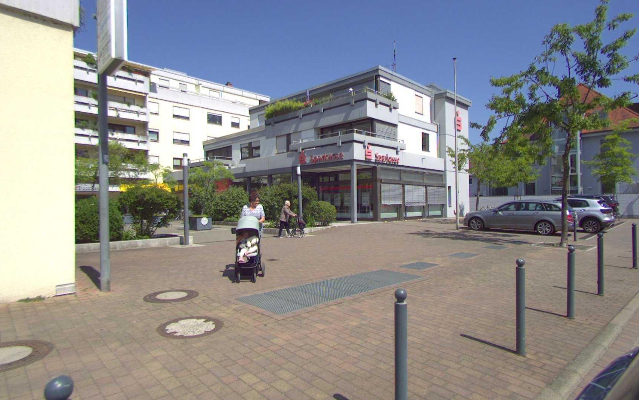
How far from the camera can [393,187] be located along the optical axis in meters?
23.4

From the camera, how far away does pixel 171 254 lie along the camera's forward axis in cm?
998

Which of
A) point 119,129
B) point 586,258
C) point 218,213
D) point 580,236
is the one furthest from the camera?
point 119,129

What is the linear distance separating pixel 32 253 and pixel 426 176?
24631 millimetres

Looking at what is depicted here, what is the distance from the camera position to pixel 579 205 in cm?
1770

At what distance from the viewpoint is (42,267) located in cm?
515

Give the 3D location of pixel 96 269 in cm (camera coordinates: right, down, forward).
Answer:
(-461, 138, 748)

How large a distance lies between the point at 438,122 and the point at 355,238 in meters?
18.6

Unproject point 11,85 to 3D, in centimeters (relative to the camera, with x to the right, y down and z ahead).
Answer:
(-425, -152, 492)

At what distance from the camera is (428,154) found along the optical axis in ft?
89.9

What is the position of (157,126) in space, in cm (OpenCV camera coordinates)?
(-1686, -735, 3786)

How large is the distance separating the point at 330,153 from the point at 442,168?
1097 cm

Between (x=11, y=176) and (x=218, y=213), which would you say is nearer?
(x=11, y=176)

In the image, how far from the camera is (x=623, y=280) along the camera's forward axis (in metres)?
7.26

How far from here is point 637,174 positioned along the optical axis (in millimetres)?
32259

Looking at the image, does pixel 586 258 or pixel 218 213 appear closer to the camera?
pixel 586 258

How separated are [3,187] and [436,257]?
8845mm

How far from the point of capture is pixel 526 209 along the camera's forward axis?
54.5 ft

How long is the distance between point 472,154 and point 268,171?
1302 cm

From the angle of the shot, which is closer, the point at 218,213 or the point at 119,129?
the point at 218,213

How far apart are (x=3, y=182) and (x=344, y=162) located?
17446 mm

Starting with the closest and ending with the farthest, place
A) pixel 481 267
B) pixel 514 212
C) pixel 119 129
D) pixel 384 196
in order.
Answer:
pixel 481 267, pixel 514 212, pixel 384 196, pixel 119 129

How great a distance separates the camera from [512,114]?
13.6m
